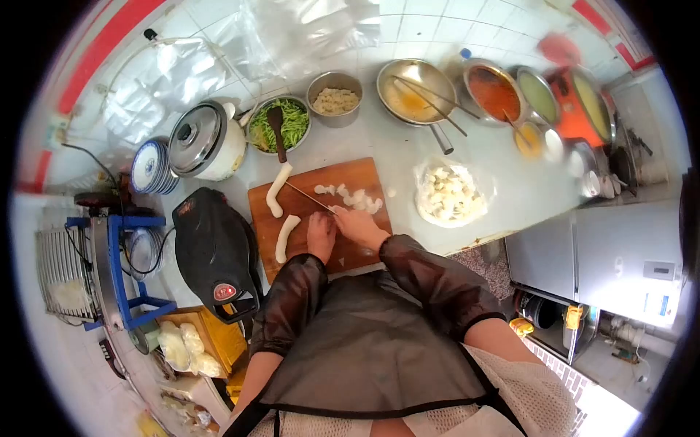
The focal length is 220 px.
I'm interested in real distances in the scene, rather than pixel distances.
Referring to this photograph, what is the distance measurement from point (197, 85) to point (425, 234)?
0.73 m

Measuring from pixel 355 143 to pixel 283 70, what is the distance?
0.34 meters

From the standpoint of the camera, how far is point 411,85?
57.5 centimetres

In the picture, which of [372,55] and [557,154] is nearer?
[372,55]

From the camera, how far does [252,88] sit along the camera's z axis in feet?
1.67

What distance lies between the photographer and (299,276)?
0.47m

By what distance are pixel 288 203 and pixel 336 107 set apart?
31.9cm

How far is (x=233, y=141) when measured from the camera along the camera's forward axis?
0.54m

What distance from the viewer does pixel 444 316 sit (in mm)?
344

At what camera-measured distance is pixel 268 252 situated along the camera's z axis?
0.61 m

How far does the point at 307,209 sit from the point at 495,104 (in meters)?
0.69

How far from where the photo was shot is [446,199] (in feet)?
2.05

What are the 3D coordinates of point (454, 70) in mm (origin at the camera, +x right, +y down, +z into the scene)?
(308, -483, 535)

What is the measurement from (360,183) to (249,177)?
35.0 centimetres

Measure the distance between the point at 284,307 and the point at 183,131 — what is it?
1.625 ft

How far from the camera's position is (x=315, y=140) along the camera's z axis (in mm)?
650

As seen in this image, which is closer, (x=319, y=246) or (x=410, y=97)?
(x=319, y=246)

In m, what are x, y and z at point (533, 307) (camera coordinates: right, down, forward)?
(1.259, 0.600, 1.144)

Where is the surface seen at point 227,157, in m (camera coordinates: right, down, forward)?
(-0.365, -0.188, 0.535)

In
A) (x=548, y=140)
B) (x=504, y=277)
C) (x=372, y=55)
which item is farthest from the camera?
(x=504, y=277)

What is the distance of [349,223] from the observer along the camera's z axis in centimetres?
52.2

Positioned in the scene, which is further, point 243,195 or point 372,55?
point 243,195

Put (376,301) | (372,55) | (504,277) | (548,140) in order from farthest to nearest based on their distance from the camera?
(504,277), (548,140), (372,55), (376,301)
